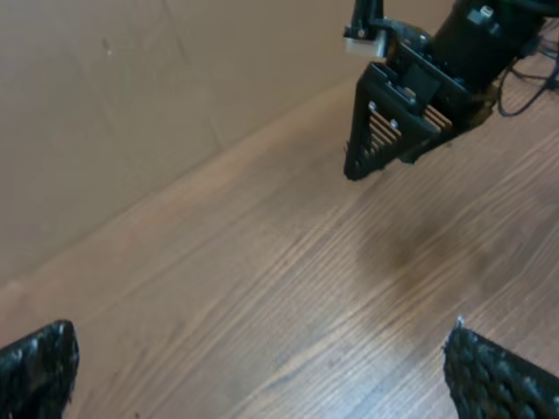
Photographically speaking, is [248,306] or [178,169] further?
[178,169]

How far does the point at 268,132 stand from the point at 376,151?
41.4cm

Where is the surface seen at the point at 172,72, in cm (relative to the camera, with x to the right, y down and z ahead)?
(-15.8, -20.3, 55.5)

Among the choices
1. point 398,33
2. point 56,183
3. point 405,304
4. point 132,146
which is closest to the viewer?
point 398,33

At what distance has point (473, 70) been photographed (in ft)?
0.872

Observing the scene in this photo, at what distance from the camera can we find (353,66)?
30.35 inches

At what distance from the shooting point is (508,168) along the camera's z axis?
19.72 inches

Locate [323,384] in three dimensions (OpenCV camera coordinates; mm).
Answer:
(41, 164, 354)

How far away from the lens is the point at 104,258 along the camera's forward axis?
53.4 centimetres

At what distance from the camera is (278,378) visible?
36.5 centimetres

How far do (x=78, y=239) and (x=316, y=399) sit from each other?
435mm

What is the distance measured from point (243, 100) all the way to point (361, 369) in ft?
1.538

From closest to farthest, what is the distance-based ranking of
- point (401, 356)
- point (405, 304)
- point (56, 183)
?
1. point (401, 356)
2. point (405, 304)
3. point (56, 183)

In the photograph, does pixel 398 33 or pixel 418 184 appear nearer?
pixel 398 33

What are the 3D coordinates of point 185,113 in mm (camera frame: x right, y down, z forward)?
(-149, -152, 596)

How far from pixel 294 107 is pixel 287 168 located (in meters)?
0.182

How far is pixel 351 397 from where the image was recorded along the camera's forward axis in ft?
1.120

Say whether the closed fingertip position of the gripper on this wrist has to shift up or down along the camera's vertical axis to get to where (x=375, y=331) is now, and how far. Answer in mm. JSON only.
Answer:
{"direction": "down", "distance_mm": 88}

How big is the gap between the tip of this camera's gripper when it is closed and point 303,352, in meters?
0.306

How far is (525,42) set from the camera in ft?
0.834

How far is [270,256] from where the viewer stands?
47.5 cm

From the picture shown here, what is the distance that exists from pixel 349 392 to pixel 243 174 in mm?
366

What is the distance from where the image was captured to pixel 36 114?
471 millimetres

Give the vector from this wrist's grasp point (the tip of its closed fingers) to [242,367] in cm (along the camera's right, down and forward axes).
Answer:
(-3.3, 12.6, 28.6)

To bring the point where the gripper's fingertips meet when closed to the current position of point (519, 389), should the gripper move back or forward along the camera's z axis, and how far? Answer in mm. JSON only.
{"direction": "back", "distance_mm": 24}

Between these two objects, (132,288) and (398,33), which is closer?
(398,33)

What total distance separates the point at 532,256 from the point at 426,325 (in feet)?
0.464
